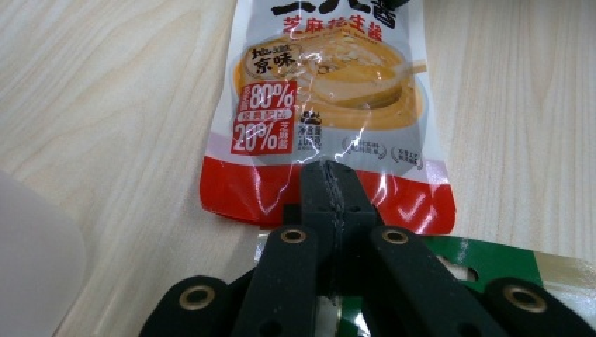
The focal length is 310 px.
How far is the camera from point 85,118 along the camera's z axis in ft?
0.395

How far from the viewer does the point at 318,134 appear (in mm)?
105

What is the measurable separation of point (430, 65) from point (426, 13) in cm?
3.6

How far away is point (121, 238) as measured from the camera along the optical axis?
0.339 ft

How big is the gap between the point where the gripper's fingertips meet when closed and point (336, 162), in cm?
2.0

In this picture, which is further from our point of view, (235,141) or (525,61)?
(525,61)

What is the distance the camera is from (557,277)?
110 mm

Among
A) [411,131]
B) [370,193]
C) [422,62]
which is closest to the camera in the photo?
[370,193]

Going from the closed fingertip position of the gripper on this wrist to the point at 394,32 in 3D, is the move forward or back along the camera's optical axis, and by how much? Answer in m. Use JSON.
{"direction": "forward", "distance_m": 0.023}

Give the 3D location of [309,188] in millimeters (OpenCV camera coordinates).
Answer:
(3, 5, 81)

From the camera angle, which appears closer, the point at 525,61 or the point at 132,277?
the point at 132,277

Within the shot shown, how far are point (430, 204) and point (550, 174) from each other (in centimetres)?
6.4

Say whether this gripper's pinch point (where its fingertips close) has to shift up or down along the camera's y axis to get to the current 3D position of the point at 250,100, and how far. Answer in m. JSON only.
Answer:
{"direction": "up", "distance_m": 0.033}

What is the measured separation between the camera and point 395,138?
0.110 metres

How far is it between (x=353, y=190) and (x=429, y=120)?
0.228 ft

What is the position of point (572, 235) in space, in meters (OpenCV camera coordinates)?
(0.107, 0.026, 0.118)

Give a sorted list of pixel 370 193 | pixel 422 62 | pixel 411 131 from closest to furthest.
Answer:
pixel 370 193 → pixel 411 131 → pixel 422 62

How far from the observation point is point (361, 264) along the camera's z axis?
0.238 feet

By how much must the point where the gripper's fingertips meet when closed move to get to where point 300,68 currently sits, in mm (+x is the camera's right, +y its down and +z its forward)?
(-9, -47, 6)

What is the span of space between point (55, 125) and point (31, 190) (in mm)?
27

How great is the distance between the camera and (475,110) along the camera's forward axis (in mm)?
138

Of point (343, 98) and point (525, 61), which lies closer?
point (343, 98)

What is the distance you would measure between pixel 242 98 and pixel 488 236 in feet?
0.352

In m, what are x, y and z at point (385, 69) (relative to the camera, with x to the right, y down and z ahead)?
(0.035, -0.040, 0.123)

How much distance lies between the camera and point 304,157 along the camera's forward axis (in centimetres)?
9.9

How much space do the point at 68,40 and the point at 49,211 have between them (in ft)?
0.264

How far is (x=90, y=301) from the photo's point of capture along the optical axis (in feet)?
0.312
